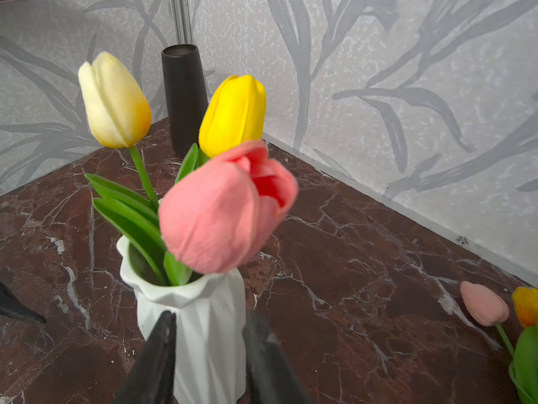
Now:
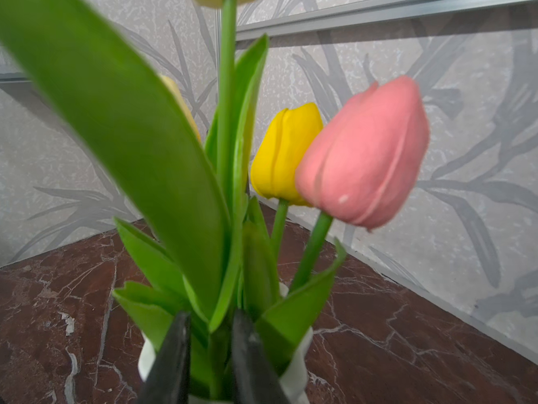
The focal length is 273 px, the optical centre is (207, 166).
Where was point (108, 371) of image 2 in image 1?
[101, 274]
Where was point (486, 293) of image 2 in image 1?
[395, 177]
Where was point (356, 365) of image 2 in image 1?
[294, 242]
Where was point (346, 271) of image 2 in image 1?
[293, 172]
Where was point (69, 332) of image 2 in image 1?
[60, 251]
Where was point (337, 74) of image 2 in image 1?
out of view
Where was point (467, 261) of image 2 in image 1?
[385, 155]
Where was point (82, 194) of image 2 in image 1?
[42, 127]
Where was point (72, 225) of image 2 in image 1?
[39, 157]
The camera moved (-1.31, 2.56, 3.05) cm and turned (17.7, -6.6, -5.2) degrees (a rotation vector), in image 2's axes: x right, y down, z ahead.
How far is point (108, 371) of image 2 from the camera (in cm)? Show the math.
Match in image 1: (101, 274)
Lens distortion: small, but non-square pixels can throw off triangulation
Depth by eye ≈ 34.5 cm
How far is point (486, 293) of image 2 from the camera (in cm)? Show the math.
Match in image 1: (395, 177)
Lens distortion: small, but non-square pixels can throw off triangulation
Depth by eye ≈ 38.0 cm
